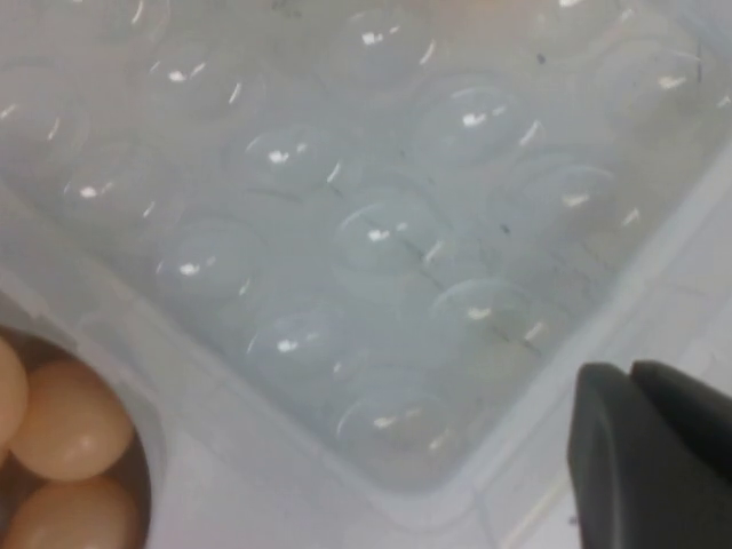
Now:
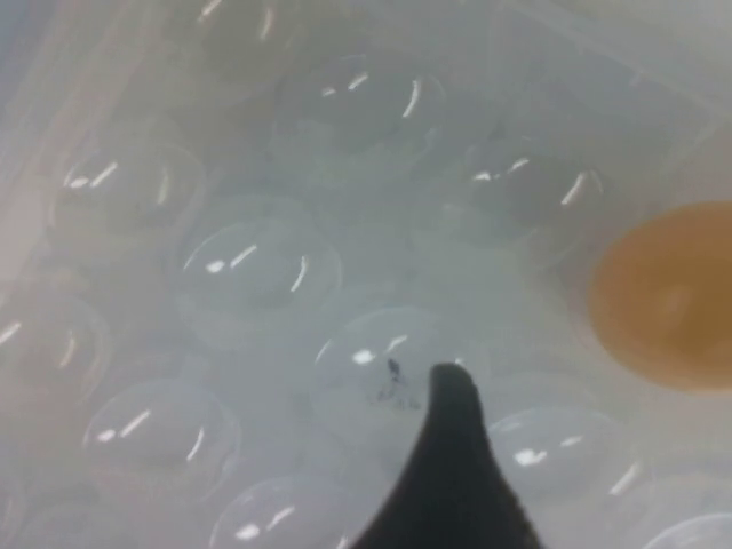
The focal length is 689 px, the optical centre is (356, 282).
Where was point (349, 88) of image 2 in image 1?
out of view
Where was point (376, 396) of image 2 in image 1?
[270, 17]
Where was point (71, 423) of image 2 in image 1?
[26, 22]
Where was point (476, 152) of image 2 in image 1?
out of view
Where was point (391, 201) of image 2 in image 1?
out of view
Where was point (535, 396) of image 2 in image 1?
[382, 25]
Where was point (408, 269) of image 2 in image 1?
out of view
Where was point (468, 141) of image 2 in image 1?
out of view
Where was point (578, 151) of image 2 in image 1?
out of view
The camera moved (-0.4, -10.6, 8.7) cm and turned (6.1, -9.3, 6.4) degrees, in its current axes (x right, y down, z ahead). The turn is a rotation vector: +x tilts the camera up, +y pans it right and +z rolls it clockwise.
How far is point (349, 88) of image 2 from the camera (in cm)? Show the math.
Match in image 1: out of view, so can't triangulate
Estimated depth ≈ 20.7 cm
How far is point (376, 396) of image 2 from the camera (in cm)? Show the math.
Match in image 1: (270, 17)
Lens distortion: small
Without the rotation = (270, 17) rotated by (-6.1, 9.3, -6.4) degrees = (359, 105)
Parallax in y = 105 - 396 = -291 px
Pixels from centre = 105 - 282 = -177 px
Depth = (focal length × move down - pixels from centre × move ahead) / parallax = (689 × (-10.6) - (-177) × 8.7) / (-291) = (-7303.4 - (-1539.9)) / (-291) = -5763.5 / (-291) = 19.8 cm
